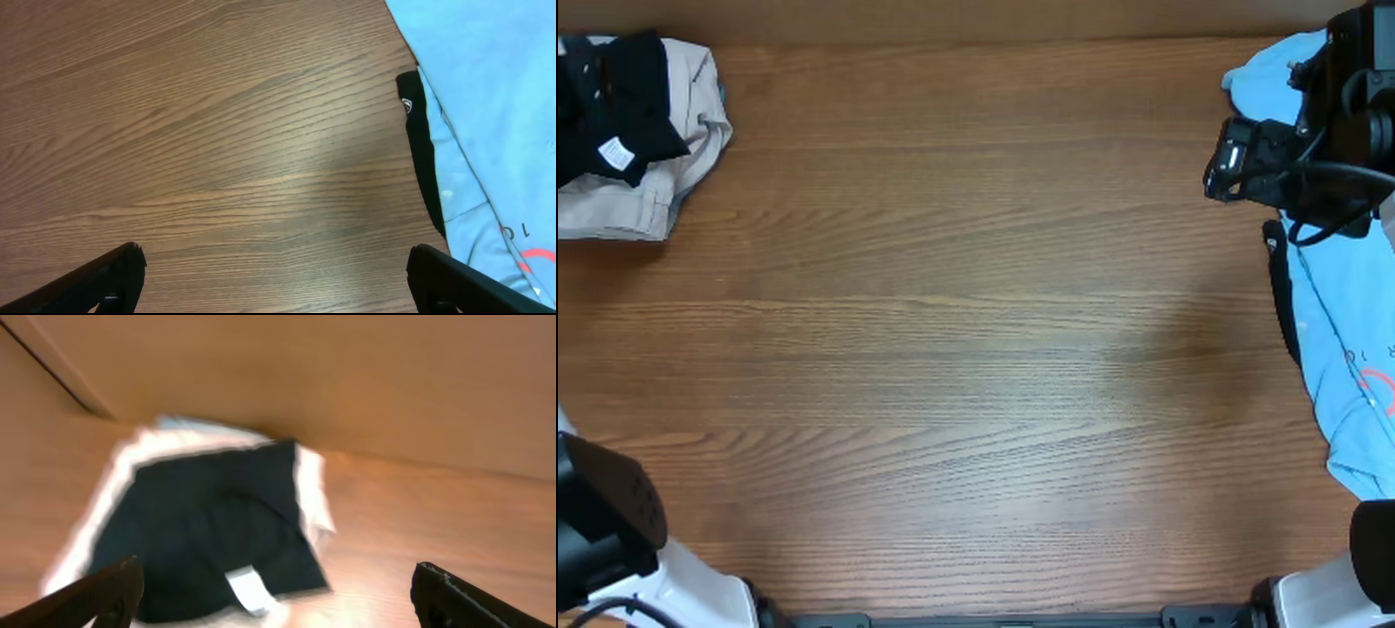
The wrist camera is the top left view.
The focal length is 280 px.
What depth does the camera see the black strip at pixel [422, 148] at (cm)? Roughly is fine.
Somewhere near 30 cm.
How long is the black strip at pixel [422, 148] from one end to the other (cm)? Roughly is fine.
About 18 cm.
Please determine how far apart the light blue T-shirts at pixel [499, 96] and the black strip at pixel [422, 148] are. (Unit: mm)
That's roughly 83 mm.
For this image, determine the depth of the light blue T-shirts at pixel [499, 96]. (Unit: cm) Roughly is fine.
27 cm from the camera.
